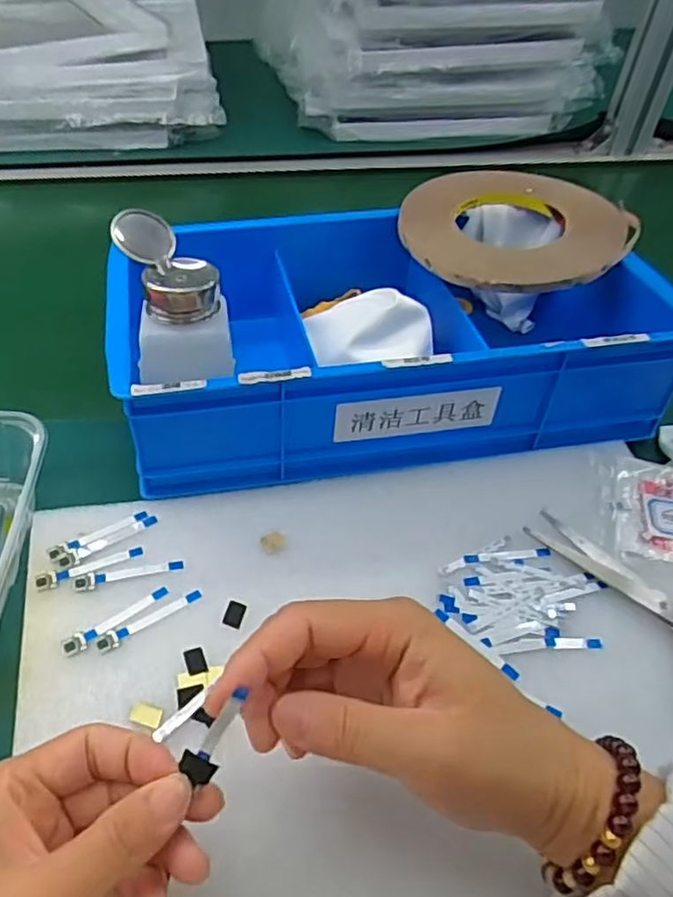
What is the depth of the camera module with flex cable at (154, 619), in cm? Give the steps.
Edges: (96, 647), (202, 595)
Actual size ≈ 6.2 cm
Size in the image = √((202 − 96)² + (647 − 595)²) = 118 px
Focal length ≈ 680 px
Depth = focal length × actual size / size in the image = 680 × 6.2 / 118 = 35.7 cm
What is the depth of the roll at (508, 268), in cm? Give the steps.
Edges: (397, 218), (639, 235)
Actual size ≈ 17.3 cm
Size in the image = √((639 − 397)² + (235 − 218)²) = 243 px
Depth = focal length × actual size / size in the image = 680 × 17.3 / 243 = 48.4 cm
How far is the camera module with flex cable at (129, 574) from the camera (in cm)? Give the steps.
Edges: (74, 585), (183, 561)
Actual size ≈ 6.2 cm
Size in the image = √((183 − 74)² + (585 − 561)²) = 112 px
Depth = focal length × actual size / size in the image = 680 × 6.2 / 112 = 37.6 cm
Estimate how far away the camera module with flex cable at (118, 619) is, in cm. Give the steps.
Edges: (63, 651), (168, 593)
Actual size ≈ 6.4 cm
Size in the image = √((168 − 63)² + (651 − 593)²) = 120 px
Depth = focal length × actual size / size in the image = 680 × 6.4 / 120 = 36.3 cm
